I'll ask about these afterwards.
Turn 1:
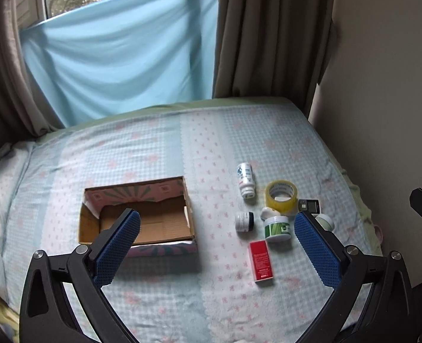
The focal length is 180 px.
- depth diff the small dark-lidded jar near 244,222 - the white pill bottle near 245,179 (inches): -3.1
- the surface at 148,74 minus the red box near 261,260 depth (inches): 19.3
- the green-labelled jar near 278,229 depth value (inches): 16.9
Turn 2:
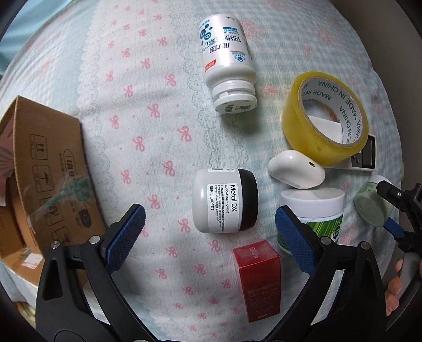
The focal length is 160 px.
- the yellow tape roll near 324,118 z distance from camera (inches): 6.5
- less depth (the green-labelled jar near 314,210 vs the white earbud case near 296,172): green-labelled jar
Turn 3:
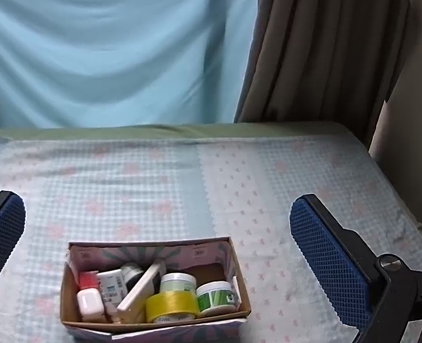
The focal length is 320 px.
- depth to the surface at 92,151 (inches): 34.6
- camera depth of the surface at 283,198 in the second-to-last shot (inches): 5.4
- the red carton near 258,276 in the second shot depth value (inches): 4.8
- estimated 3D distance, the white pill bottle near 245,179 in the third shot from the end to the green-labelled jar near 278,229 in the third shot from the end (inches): 7.1
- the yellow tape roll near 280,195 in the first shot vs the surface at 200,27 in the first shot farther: surface at 200,27 in the first shot
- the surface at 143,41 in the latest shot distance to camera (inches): 40.4
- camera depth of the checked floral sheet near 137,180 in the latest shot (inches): 32.9
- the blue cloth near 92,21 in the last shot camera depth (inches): 37.0
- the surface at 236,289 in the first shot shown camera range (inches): 15.5
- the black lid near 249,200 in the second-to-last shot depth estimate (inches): 4.4
